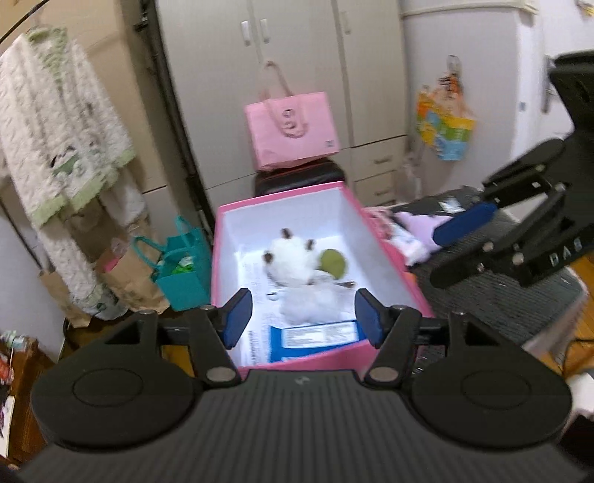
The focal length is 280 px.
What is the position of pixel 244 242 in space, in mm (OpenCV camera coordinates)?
(-96, 21, 472)

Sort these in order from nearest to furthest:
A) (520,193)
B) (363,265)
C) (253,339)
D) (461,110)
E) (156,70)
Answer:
(520,193)
(253,339)
(363,265)
(461,110)
(156,70)

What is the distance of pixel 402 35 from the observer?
1.009m

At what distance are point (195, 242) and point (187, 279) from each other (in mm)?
189

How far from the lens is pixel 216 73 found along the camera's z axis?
880 millimetres

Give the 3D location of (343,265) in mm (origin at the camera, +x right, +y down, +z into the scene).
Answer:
(65, 53, 413)

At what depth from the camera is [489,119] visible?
2.512 feet

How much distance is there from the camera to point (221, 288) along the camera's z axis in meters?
0.316

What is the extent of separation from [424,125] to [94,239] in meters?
1.598

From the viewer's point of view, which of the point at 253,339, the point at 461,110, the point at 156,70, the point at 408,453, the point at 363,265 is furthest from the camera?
the point at 156,70

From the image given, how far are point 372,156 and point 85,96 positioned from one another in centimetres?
129.4

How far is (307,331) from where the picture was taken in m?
0.326

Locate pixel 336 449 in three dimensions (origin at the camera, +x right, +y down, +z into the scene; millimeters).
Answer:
(6, 37, 35)

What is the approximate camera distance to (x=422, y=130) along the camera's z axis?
1053 mm

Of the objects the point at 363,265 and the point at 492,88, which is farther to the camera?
the point at 492,88

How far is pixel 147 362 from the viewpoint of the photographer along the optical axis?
0.185 ft

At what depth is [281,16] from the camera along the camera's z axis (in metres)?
0.833

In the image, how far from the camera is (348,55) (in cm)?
100.2

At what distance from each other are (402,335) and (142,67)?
1338 mm

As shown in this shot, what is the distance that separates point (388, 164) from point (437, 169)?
0.276m

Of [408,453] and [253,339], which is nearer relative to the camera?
[408,453]

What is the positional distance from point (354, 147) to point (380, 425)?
4.294 ft
